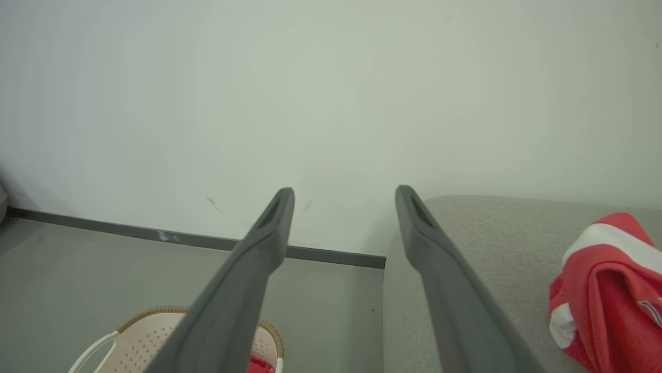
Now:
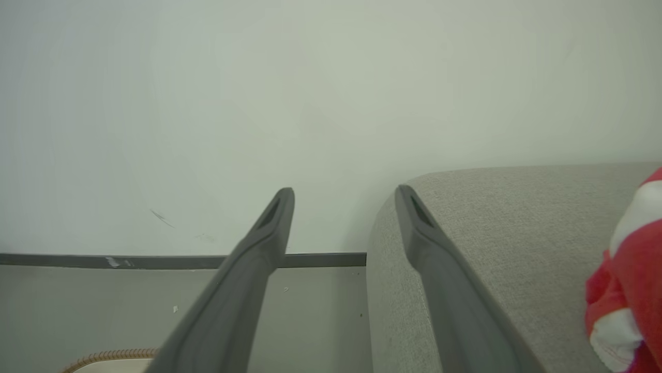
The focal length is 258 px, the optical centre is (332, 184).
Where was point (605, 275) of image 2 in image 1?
[560, 281]
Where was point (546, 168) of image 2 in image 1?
[550, 203]
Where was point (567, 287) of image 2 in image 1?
[541, 292]
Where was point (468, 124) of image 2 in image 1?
[488, 157]
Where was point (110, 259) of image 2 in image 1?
[161, 233]
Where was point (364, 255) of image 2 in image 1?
[384, 258]
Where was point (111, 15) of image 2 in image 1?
[208, 40]
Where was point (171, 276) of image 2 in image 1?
[211, 255]
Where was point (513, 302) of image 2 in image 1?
[499, 297]
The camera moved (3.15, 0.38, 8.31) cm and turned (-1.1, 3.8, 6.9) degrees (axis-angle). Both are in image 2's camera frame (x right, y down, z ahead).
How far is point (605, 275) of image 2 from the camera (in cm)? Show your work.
In image 1: (560, 281)
Lens distortion: too large to triangulate
Depth ≈ 13.2 cm
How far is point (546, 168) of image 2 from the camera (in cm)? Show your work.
In image 1: (550, 203)
Lens distortion: small
Corrected for the turn = (550, 203) rotated by (1.1, -3.8, -6.9) degrees = (523, 173)
Parallax in x = 523 - 546 = -23 px
Pixels from centre = 523 - 332 = 191 px
Depth = (focal length × move right - pixels from centre × move ahead) / parallax = (258 × 3.15 - 191 × 8.31) / (-23) = (812.7 - 1587.21) / (-23) = -774.51 / (-23) = 33.7 cm
